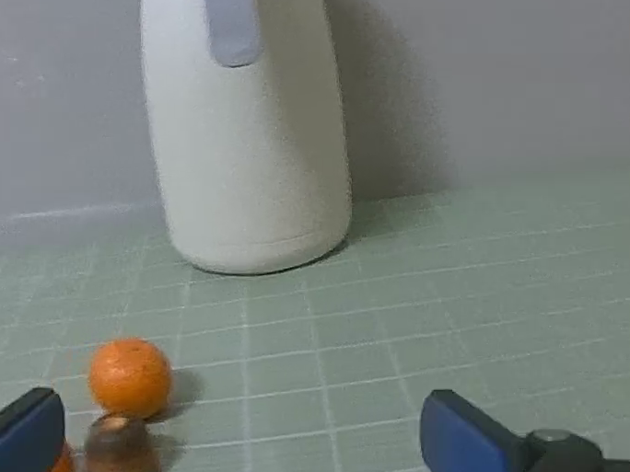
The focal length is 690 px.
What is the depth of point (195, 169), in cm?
41.6
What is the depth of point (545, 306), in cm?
34.7
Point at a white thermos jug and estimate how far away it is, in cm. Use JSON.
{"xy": [238, 41], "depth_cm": 33.5}
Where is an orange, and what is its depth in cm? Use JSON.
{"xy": [130, 377], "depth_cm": 29.3}
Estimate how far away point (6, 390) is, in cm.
34.2
